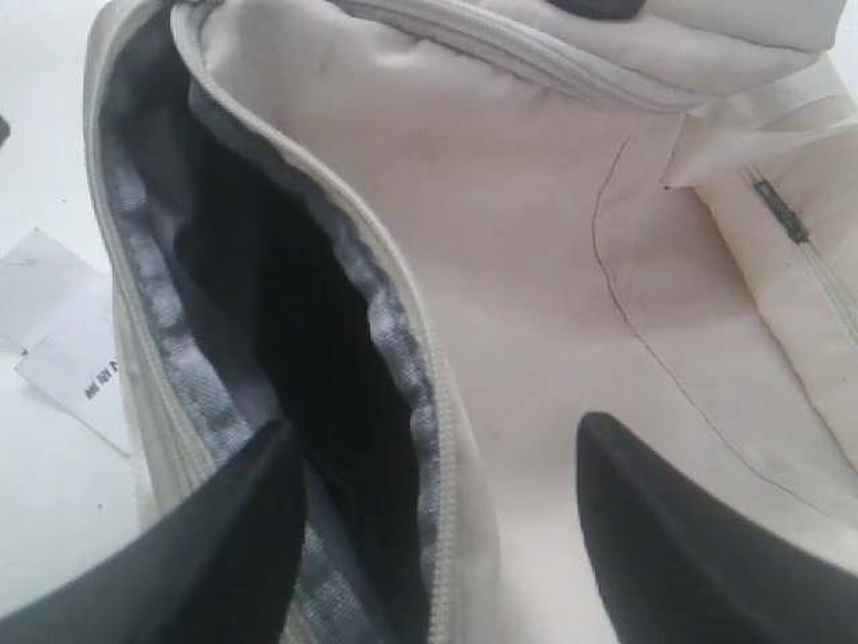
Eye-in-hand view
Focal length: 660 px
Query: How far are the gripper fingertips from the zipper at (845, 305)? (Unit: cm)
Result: approximately 28.8 centimeters
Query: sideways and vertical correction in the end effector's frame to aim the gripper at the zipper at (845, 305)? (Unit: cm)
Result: right 20.4 centimeters and down 4.4 centimeters
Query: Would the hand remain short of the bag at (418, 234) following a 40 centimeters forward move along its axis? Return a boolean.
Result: false
